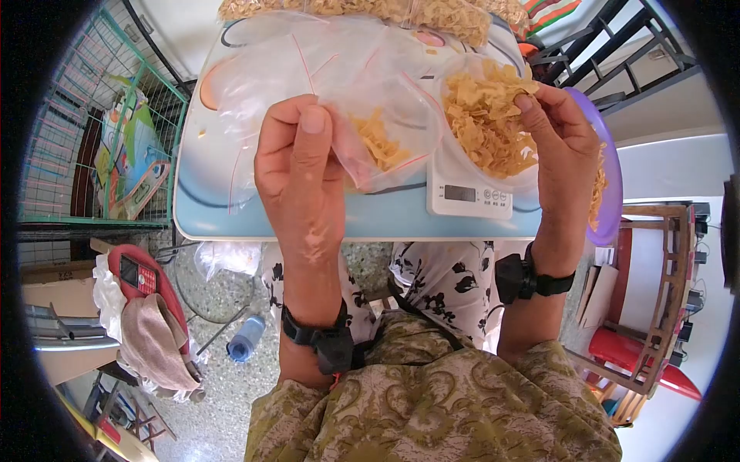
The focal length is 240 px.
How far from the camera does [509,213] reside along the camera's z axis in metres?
0.308

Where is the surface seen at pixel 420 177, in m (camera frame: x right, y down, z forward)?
(0.050, -0.066, 0.286)

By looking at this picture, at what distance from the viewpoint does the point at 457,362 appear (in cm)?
24.2

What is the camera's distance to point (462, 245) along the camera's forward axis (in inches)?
14.89

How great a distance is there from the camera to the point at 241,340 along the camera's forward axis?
532 mm

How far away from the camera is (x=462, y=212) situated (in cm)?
29.0

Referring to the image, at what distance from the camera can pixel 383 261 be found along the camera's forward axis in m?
0.824

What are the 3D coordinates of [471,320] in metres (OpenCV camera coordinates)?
(0.170, 0.166, 0.396)

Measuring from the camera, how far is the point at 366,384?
21.1 cm

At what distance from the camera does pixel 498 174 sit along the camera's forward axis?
0.806ft

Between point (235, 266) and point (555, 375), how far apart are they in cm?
75.9

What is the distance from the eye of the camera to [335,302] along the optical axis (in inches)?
9.00

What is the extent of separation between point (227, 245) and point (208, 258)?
0.228 feet

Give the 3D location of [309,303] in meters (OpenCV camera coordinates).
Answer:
(-0.063, 0.065, 0.201)

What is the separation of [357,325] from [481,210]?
0.237 metres
